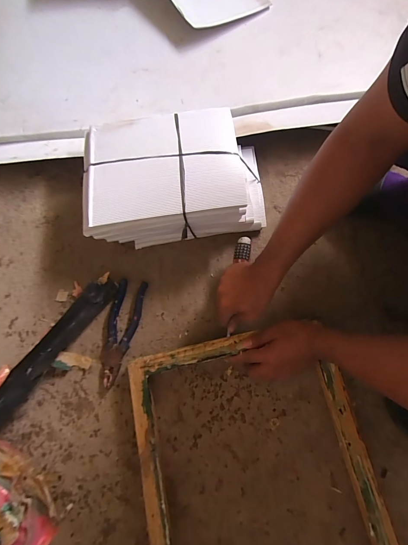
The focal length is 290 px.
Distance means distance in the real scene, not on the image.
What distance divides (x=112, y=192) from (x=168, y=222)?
0.356 feet

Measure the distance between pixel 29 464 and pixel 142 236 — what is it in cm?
41.6

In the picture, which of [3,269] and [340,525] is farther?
[3,269]

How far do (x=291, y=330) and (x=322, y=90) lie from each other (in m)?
0.496

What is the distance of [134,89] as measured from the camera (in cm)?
60.4

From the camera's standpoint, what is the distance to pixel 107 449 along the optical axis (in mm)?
515

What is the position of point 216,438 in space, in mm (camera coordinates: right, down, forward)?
(23, 283, 511)

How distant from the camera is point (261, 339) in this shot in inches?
19.34

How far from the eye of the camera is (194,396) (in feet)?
1.736

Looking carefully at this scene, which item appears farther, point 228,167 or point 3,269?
point 3,269

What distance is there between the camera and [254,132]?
56.8 cm

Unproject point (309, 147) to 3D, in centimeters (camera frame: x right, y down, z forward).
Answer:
(22.8, -27.1, 58.6)

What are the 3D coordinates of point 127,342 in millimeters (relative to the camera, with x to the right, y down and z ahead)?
(-139, 127, 545)

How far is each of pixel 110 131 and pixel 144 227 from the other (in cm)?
19.5

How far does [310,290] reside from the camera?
0.555 meters

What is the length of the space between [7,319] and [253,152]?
1.957 ft

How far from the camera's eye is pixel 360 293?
0.546 meters

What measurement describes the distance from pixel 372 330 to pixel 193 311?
13.46 inches

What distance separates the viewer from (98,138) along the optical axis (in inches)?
20.37

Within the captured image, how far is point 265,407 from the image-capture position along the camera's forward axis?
51.8 centimetres

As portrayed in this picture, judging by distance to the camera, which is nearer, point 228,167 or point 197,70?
point 228,167
